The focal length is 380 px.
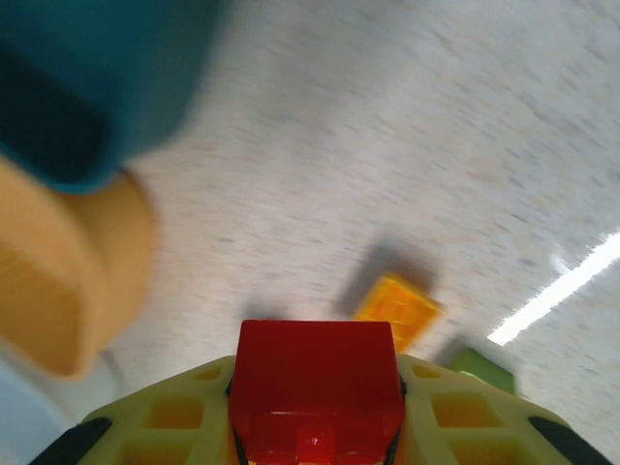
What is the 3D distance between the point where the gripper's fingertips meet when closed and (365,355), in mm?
27

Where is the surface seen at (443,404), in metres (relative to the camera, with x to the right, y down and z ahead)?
(0.024, 0.031, 0.069)

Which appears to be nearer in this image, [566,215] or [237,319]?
[566,215]

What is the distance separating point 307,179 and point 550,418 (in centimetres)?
15.8

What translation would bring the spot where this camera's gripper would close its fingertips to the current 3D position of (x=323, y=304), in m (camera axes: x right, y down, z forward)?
(0.006, 0.007, 0.139)

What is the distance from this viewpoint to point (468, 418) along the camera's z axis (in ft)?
0.215

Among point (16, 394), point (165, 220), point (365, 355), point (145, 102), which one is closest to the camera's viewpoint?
point (365, 355)

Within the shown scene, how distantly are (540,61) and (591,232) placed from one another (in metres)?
0.075

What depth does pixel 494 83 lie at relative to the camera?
0.501ft

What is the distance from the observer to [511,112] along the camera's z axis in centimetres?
15.4

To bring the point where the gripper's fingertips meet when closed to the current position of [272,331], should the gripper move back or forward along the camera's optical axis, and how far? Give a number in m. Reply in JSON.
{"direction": "back", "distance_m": 0.018}

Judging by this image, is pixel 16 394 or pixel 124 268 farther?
pixel 16 394

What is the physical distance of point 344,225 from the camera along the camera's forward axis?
205mm

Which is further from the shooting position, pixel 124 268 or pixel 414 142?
pixel 124 268

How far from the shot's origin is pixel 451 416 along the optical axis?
6.8 centimetres

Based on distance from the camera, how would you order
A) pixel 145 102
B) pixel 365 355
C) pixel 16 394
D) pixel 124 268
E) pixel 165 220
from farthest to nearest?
1. pixel 16 394
2. pixel 165 220
3. pixel 124 268
4. pixel 145 102
5. pixel 365 355

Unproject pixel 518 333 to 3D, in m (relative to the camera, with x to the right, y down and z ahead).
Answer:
(0.106, 0.050, 0.192)

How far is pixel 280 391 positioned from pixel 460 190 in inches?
5.55

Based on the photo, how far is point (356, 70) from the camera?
0.170m

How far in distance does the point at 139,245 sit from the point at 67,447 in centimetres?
20.1

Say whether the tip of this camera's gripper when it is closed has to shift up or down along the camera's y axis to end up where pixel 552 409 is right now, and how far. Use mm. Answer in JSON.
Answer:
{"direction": "down", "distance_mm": 59}

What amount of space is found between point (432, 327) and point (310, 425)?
0.532 ft

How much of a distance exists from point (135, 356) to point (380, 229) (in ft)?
0.866

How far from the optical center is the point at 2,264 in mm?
322

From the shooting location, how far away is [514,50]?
14.6cm

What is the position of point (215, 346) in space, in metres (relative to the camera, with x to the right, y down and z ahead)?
(-0.073, 0.084, 0.289)

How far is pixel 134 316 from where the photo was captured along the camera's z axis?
29.3 cm
